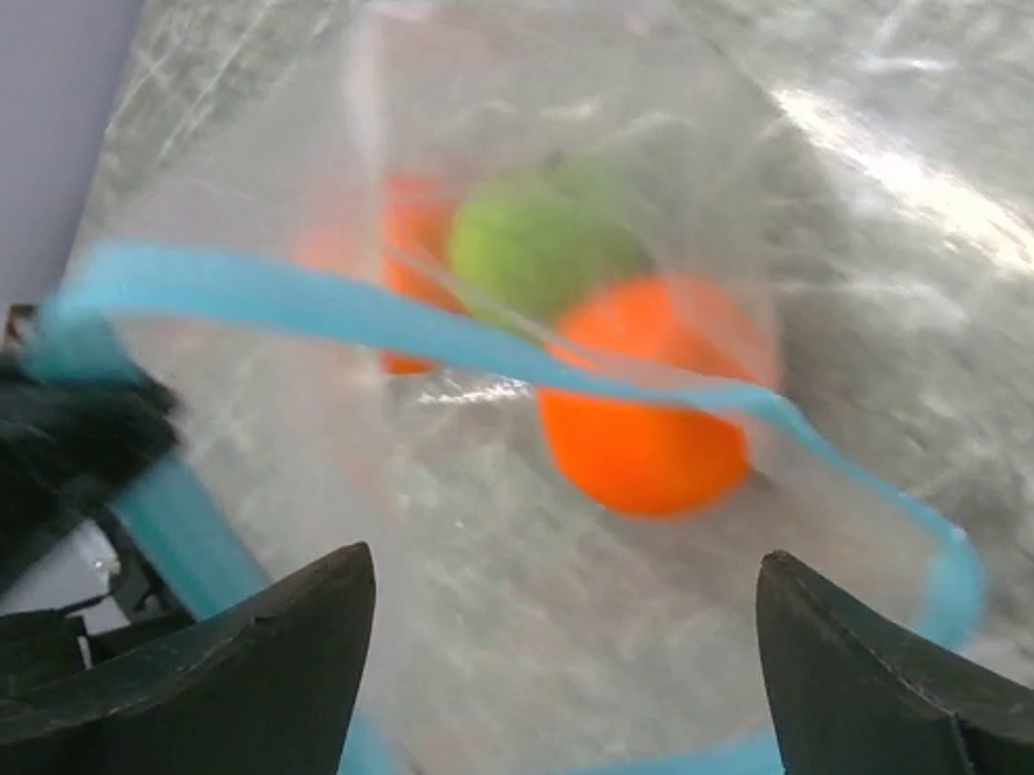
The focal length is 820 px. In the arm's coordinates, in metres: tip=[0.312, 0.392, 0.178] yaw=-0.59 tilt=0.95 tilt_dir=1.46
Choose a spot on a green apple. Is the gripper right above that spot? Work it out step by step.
Green apple: at (542, 239)
Spot straight below the gripper: (828, 492)
Gap right in the picture ≈ -0.103 m
Gap up in the picture ≈ 0.093 m
Picture right, in the arm's axes = (cos(yaw), sin(yaw)) = (cos(-0.59), sin(-0.59)) = (0.831, -0.556)
Picture up, in the arm's axes = (-sin(yaw), cos(yaw)) = (0.556, 0.831)
Move = gap right * picture right + gap up * picture up = -0.103 * (0.831, -0.556) + 0.093 * (0.556, 0.831) = (-0.034, 0.135) m
Goal = tip + move = (0.312, 0.392) + (-0.034, 0.135) = (0.278, 0.527) m
Length of the move = sqrt((-0.034)^2 + 0.135^2) = 0.139 m
Lined up (within 0.02 m)? 0.139 >= 0.02, so no
